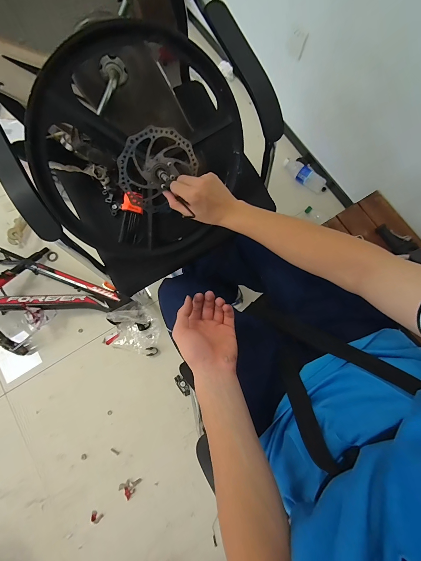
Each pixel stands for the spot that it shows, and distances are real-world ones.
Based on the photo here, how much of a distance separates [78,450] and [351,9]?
1617 mm

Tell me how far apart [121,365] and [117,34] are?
37.76 inches

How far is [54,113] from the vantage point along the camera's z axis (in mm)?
408

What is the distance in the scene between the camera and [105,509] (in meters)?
0.900

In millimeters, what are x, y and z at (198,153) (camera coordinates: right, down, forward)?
(-28, -296, 596)

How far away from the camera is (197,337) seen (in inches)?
14.12

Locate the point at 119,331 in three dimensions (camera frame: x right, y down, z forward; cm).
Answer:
(-36.8, 20.6, 103.0)

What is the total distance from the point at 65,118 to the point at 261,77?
357 millimetres

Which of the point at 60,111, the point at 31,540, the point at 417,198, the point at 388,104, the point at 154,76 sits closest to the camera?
the point at 60,111

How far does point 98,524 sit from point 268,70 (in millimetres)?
1846

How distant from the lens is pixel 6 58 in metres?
0.426

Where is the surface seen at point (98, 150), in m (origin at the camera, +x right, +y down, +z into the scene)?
(-0.197, -0.230, 0.449)

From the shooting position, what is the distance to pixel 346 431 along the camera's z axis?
14.44 inches

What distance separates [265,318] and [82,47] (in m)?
0.546

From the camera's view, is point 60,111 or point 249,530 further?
point 60,111

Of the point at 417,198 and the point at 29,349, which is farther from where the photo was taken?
the point at 29,349

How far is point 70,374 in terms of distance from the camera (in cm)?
102.0

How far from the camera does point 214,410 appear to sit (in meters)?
0.325

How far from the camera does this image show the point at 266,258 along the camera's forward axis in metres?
0.540

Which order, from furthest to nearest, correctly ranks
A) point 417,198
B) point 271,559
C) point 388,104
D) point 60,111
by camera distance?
point 417,198
point 388,104
point 60,111
point 271,559

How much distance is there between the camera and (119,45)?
0.406m

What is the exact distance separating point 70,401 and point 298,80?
4.958 feet
